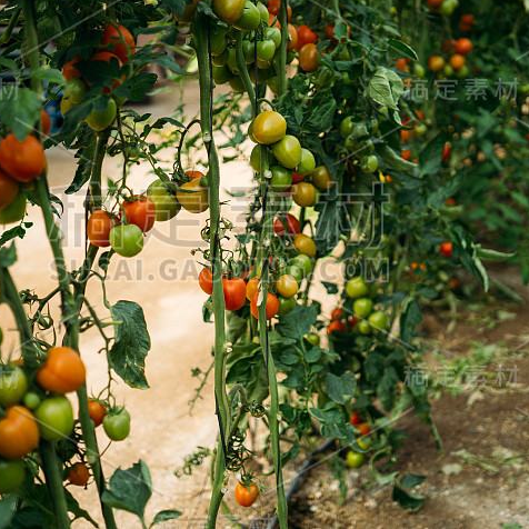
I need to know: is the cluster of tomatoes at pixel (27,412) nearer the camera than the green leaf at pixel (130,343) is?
Yes
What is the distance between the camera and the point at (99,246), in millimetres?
1468
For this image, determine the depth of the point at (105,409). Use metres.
1.40
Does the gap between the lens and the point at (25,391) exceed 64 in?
No
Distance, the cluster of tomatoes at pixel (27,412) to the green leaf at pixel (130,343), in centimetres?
28
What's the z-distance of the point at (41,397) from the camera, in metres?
1.17
